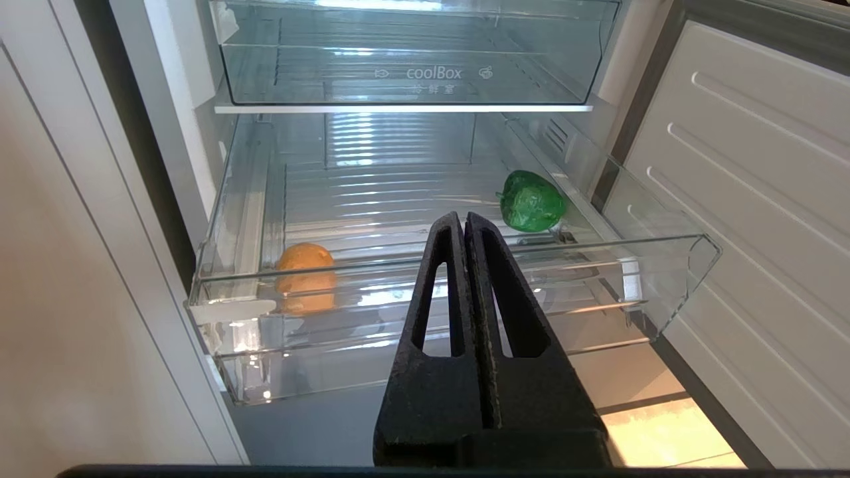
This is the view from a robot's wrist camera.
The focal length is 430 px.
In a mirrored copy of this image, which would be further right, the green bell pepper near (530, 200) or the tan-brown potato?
The tan-brown potato.
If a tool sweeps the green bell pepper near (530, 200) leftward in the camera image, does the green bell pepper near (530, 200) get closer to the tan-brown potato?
Yes.
